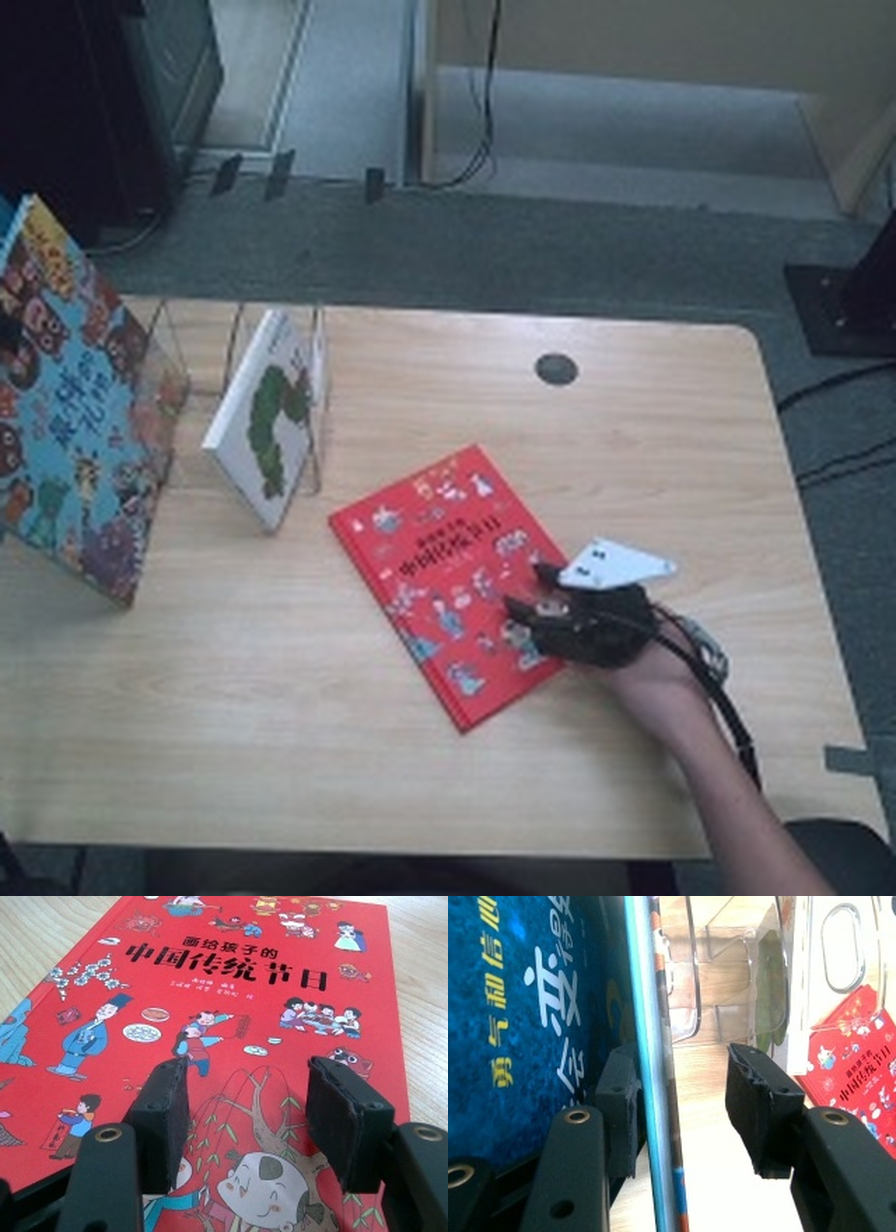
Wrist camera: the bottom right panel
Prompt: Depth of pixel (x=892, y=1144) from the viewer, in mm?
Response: 446 mm

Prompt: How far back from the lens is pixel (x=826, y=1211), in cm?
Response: 6.9 cm

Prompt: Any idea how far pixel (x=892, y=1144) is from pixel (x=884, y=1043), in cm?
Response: 14.4 cm

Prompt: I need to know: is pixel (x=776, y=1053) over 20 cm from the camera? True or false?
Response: true

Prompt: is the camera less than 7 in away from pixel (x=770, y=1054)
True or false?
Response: false

